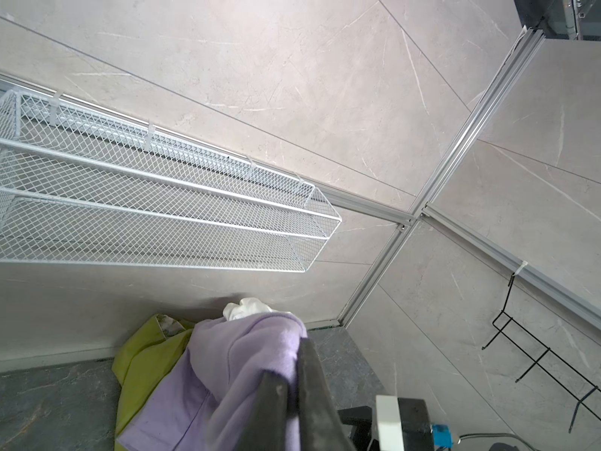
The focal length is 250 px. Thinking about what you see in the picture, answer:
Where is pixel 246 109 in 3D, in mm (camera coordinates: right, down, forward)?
(-88, -174, 397)

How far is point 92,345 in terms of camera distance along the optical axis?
49.3cm

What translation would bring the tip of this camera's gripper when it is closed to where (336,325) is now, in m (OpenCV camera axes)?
(0.128, 0.276, 0.801)

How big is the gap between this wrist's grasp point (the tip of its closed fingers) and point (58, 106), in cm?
36.8

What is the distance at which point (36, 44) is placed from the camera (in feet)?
0.879

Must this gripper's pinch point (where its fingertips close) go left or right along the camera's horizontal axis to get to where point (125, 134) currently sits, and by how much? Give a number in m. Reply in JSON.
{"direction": "left", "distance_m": 0.225}

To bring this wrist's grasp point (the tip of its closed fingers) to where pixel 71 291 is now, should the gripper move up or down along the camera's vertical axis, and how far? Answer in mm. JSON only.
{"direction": "down", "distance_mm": 59}

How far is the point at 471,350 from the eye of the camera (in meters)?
0.651

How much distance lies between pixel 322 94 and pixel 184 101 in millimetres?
230

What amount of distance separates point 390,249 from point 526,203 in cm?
34.7

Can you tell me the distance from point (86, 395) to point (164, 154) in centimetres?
40.4

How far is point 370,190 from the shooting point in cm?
64.9

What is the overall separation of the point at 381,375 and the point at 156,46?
0.944 metres

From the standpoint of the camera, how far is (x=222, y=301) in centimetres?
60.4

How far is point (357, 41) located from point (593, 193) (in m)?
0.556

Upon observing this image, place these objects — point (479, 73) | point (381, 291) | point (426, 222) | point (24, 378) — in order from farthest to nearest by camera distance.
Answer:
point (381, 291)
point (426, 222)
point (479, 73)
point (24, 378)

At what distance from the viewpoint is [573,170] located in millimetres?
548

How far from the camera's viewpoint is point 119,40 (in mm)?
293

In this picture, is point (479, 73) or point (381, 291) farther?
point (381, 291)

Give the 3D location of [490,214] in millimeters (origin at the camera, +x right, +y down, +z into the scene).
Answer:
(481, -28, 653)

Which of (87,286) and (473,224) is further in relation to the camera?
(473,224)

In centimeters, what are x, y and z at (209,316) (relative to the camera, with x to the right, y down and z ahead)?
(-22.0, 20.3, 60.8)

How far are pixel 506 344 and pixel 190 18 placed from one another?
2.767 feet

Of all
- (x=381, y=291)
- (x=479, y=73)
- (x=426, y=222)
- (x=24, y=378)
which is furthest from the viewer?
(x=381, y=291)

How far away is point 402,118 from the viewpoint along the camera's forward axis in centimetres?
56.8

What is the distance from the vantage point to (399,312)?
31.68 inches

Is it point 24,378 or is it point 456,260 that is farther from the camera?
point 456,260
